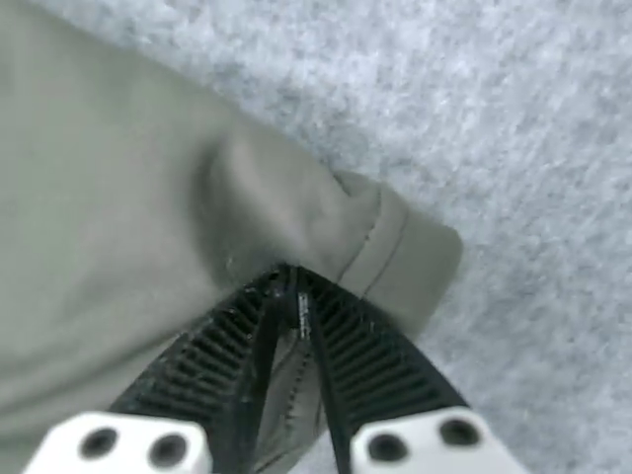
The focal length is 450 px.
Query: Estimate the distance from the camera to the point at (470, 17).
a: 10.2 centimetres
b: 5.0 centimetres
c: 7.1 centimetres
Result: a
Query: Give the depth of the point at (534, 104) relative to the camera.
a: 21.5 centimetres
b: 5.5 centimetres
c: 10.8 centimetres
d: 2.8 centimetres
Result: c
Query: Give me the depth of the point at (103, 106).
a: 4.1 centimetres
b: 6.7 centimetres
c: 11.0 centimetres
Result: c
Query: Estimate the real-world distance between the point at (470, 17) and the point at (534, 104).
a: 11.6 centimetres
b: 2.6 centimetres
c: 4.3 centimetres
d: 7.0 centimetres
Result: b
